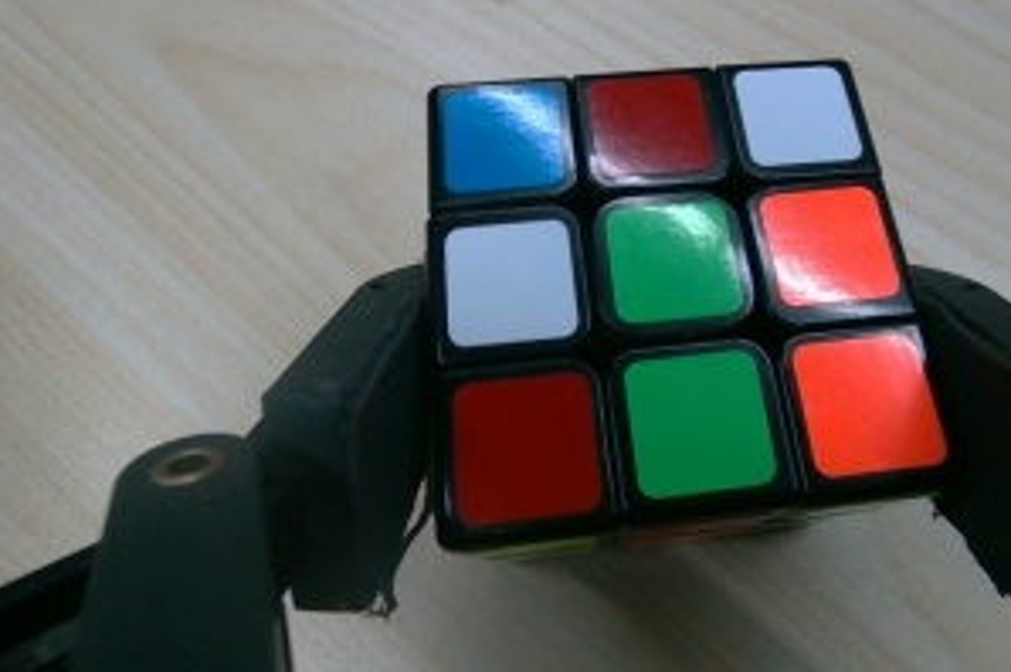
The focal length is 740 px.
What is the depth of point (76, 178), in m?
0.153
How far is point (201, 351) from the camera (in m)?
0.139
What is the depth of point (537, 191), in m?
0.080
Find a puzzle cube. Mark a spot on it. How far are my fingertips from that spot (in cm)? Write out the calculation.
Where the fingertips would meet: pixel (661, 307), depth: about 11.2 cm
Puzzle cube: pixel (673, 300), depth: about 7.7 cm
Ahead = object depth - fingertip depth = 7.7 - 11.2 = -3.5 cm
Right of the fingertips: about -0.1 cm
Down from the fingertips: about -0.3 cm
Straight-line distance = sqrt(ahead^2 + right^2 + down^2) = sqrt((-3.5)^2 + (-0.1)^2 + (-0.3)^2) = 3.5 cm
